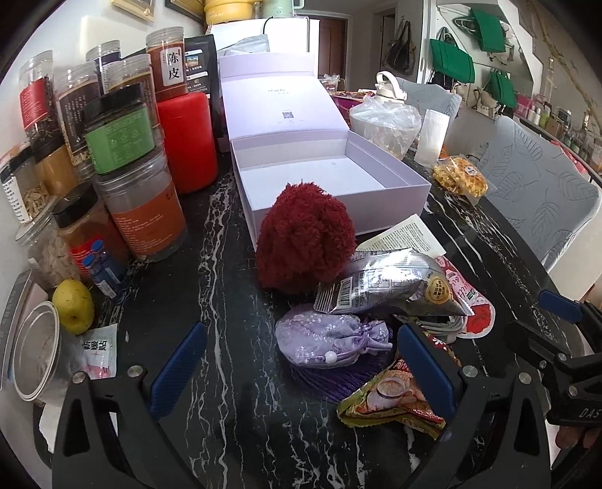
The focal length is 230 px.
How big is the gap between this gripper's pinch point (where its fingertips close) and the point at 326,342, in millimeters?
25

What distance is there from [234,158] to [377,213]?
206 mm

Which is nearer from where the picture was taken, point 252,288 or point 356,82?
point 252,288

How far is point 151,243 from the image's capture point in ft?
0.696

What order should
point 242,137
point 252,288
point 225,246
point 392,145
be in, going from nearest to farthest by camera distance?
1. point 252,288
2. point 225,246
3. point 242,137
4. point 392,145

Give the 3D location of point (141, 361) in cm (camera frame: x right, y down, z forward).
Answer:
(-13.7, 9.3, 15.0)

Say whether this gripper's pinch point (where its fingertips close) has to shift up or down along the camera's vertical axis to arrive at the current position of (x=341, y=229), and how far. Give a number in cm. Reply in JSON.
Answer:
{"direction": "up", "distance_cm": 5.0}

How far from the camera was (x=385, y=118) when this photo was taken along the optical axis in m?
0.354

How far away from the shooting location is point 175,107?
229 mm

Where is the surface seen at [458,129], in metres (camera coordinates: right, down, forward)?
(1.563, -1.238, 1.632)

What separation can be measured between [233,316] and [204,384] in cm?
6.5

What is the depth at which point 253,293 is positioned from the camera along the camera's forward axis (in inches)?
8.13

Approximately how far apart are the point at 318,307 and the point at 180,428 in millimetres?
141

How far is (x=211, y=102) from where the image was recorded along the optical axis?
13.91 inches

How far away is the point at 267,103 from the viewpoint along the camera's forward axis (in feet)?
1.225

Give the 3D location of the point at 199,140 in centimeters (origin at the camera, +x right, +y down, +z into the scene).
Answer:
(-14.6, -16.7, 28.6)

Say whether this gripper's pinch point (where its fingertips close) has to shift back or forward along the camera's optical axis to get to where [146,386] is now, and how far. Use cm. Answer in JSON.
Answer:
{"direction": "back", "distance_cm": 7.3}

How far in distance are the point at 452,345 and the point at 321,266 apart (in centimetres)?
14.7

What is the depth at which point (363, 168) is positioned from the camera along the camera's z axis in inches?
15.07

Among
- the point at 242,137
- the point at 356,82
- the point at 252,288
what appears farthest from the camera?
the point at 356,82

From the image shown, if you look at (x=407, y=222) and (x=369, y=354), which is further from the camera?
(x=407, y=222)

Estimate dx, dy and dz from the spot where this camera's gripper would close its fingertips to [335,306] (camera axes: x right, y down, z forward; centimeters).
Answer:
(2.5, 0.0, 2.2)

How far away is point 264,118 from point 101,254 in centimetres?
33.8

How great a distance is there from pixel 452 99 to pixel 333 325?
79.1 cm

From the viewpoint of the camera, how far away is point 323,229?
0.135m

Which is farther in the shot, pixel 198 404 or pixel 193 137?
pixel 193 137

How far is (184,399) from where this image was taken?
0.134 metres
